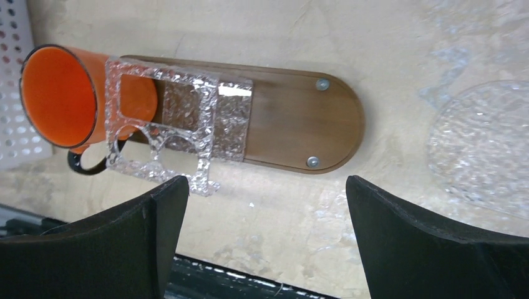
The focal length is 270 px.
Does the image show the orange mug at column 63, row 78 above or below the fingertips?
above
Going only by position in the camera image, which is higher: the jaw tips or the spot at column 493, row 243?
the jaw tips
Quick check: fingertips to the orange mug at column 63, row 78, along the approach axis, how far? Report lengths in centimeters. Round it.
~14 cm
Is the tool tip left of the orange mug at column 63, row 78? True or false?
false
